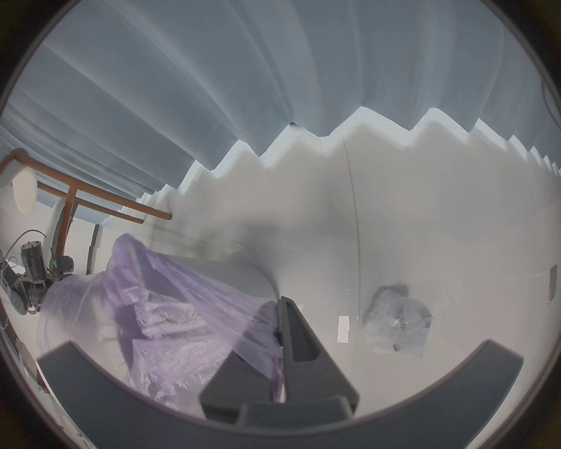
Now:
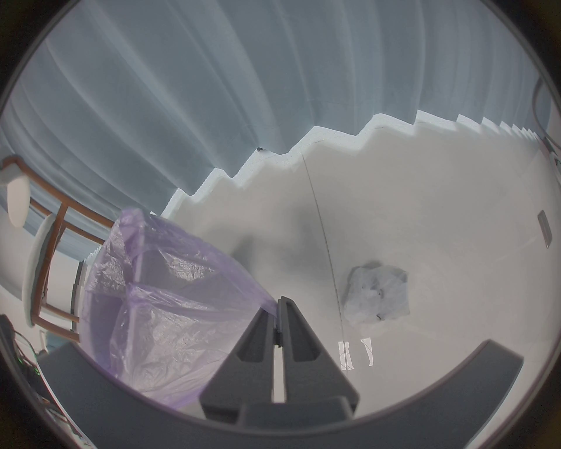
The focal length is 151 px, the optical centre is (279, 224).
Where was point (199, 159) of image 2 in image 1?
[221, 130]
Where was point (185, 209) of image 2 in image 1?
[204, 183]
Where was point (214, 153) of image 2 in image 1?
[242, 127]
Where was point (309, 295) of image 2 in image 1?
[332, 305]
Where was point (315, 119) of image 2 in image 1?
[364, 98]
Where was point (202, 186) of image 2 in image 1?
[223, 161]
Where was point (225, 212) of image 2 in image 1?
[249, 195]
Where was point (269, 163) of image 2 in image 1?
[302, 142]
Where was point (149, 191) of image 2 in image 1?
[164, 162]
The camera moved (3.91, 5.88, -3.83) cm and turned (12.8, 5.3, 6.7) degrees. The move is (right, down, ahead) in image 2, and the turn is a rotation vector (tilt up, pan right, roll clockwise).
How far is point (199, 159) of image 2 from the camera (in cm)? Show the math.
Match in image 1: (221, 130)
Lens distortion: too large to triangulate
Estimated depth ≈ 46.0 cm
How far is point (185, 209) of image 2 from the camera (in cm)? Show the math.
Match in image 1: (204, 183)
Lens distortion: too large to triangulate
Estimated depth ≈ 50.1 cm
